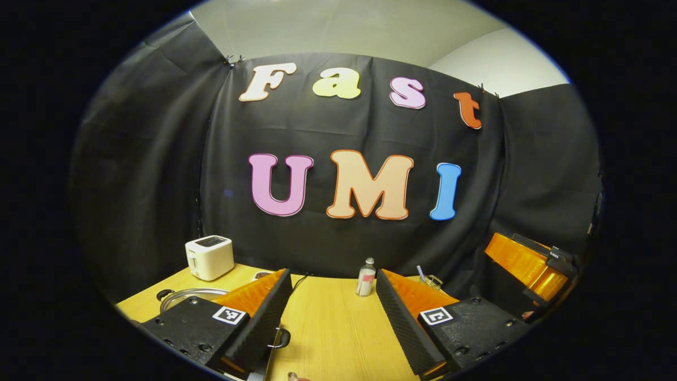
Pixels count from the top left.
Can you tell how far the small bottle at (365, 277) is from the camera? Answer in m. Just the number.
0.568
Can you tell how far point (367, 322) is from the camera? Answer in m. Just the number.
0.415
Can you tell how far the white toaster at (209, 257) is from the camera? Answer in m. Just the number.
0.505
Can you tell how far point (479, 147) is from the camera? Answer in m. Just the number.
0.676
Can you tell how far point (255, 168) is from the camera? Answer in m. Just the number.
0.740
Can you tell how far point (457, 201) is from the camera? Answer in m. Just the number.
0.706
